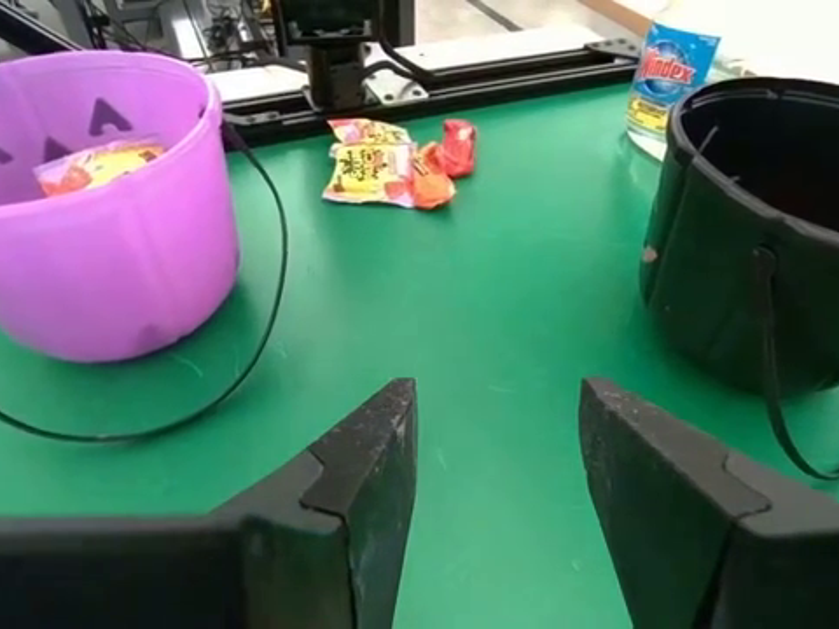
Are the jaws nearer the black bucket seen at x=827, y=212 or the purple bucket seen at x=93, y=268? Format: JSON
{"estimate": "purple bucket"}

